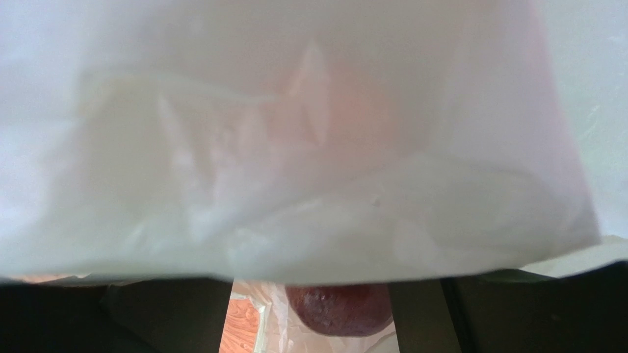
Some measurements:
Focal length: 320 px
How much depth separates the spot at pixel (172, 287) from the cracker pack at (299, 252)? Not in frame
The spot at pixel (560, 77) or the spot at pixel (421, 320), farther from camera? The spot at pixel (560, 77)
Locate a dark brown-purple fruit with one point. (339, 309)
